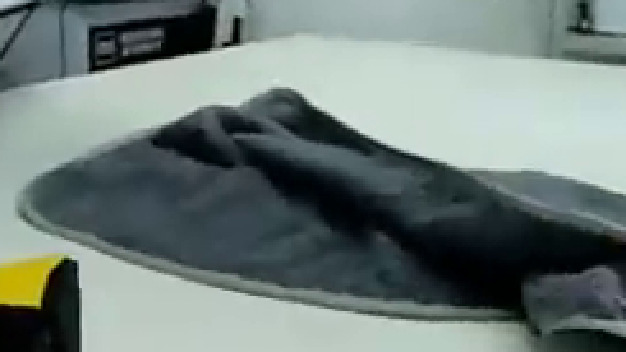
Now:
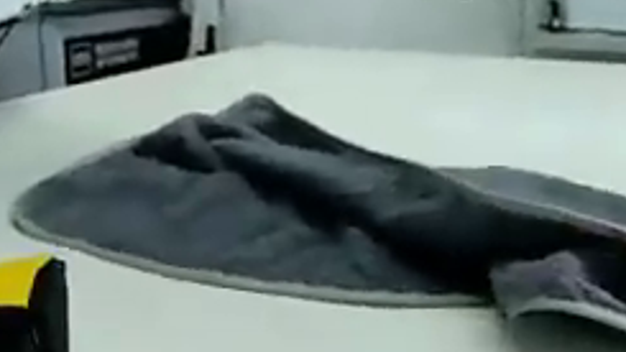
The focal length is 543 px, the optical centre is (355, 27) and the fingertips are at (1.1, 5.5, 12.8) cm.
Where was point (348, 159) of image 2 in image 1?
[378, 159]
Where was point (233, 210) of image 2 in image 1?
[254, 208]
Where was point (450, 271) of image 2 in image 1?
[482, 282]
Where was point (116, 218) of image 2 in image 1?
[129, 211]
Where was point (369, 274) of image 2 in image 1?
[393, 282]
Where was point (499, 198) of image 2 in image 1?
[535, 205]
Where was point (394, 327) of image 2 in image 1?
[418, 340]
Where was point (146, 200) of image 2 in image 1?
[162, 193]
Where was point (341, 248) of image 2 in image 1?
[366, 254]
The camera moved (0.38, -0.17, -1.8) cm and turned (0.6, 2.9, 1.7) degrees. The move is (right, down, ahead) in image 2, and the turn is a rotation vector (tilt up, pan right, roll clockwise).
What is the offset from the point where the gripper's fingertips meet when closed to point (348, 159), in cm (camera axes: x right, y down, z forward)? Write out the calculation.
In image 1: (378, 159)
Lens distortion: small
With the camera's turn undone = (378, 159) rotated by (-0.6, -2.9, -1.7) degrees = (355, 165)
Parallax in x = 355 − 348 = 7 px, too small to triangulate
Depth ≈ 38.8 cm
Right of the camera ≈ -0.5 cm
Down from the camera ≈ 9.7 cm
From the fingertips = (right, down, depth) − fingertips = (-0.5, 9.7, 38.8) − (1.1, 5.5, 12.8) = (-1.6, 4.2, 26.0) cm
Between the fingers? no
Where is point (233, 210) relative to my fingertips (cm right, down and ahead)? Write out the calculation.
In image 1: (254, 208)
Lens distortion: too large to triangulate
Depth ≈ 33.0 cm
Right of the camera ≈ -7.9 cm
Down from the camera ≈ 11.9 cm
From the fingertips = (right, down, depth) − fingertips = (-7.9, 11.9, 33.0) − (1.1, 5.5, 12.8) = (-9.0, 6.4, 20.2) cm
Between the fingers? no
